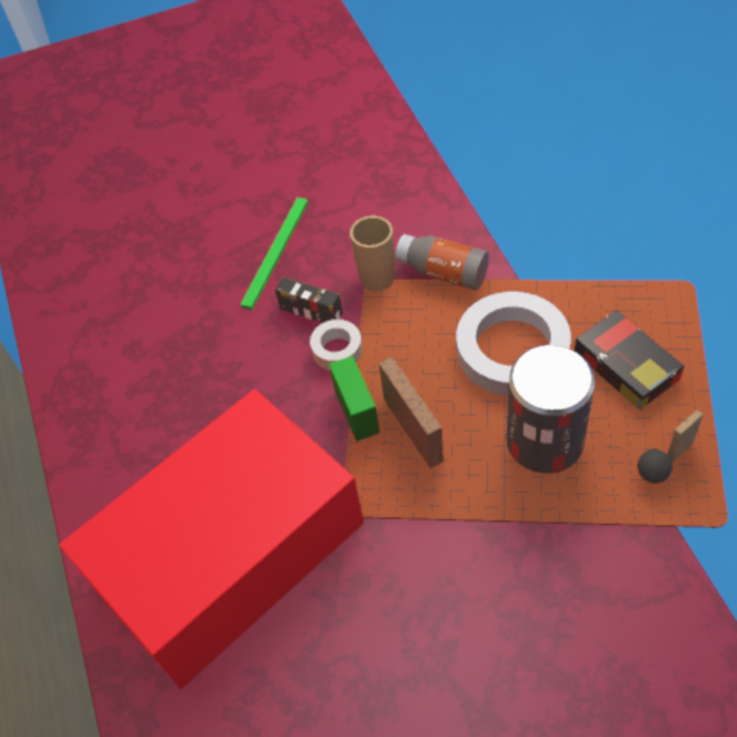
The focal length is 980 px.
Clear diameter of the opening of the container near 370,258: 39 mm
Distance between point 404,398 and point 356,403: 49 mm
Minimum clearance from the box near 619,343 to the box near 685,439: 51 mm
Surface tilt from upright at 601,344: 90 deg
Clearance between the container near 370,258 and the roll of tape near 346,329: 58 mm
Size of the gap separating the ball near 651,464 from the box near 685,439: 6 mm
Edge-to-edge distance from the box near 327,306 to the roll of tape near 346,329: 8 mm
